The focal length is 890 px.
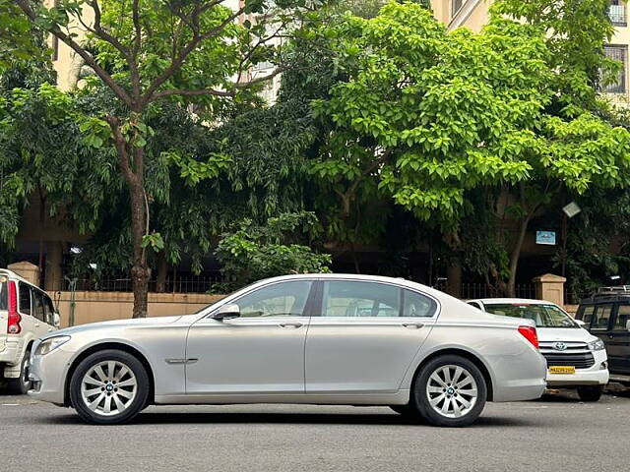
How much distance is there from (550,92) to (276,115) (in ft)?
20.9

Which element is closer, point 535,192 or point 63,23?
point 63,23

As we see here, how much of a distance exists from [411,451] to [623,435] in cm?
289

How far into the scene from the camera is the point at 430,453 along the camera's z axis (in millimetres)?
7184

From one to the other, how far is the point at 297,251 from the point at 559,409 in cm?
782

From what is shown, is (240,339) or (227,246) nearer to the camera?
(240,339)

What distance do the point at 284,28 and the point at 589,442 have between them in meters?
11.3

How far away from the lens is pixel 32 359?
9.08m

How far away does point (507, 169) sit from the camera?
1820cm

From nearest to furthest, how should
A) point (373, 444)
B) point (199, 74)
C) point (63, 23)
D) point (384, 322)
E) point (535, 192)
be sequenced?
point (373, 444)
point (384, 322)
point (63, 23)
point (199, 74)
point (535, 192)

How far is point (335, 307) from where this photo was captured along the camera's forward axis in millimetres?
9039

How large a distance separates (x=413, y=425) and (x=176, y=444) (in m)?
2.79

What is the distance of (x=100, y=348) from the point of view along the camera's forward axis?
8773 millimetres

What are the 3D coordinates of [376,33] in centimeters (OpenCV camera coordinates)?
(131, -432, 1897)

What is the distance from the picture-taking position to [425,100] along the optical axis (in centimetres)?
1842

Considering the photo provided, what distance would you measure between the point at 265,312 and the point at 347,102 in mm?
10601

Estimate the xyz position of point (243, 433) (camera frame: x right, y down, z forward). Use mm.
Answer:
(-656, 1813, 8156)

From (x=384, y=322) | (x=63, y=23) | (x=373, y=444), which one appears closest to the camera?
(x=373, y=444)

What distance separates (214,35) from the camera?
1808 cm

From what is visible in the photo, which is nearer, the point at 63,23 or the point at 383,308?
the point at 383,308

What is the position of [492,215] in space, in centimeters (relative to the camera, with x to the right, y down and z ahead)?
(444, -50, 2220)

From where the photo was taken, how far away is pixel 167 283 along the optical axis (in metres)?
21.8

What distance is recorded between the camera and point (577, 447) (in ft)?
25.7
